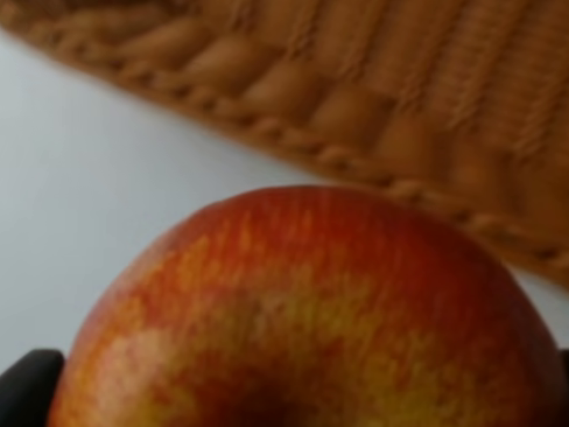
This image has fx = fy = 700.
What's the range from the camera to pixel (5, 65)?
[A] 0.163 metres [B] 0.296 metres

[B]

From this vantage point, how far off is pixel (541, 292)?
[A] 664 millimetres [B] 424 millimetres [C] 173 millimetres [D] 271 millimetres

[D]

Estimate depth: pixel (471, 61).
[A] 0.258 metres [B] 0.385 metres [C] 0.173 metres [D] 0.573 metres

[A]

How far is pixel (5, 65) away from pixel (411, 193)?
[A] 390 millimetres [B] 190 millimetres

[B]

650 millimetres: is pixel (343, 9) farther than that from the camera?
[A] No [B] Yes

[A]

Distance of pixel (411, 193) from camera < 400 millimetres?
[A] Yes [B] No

[A]

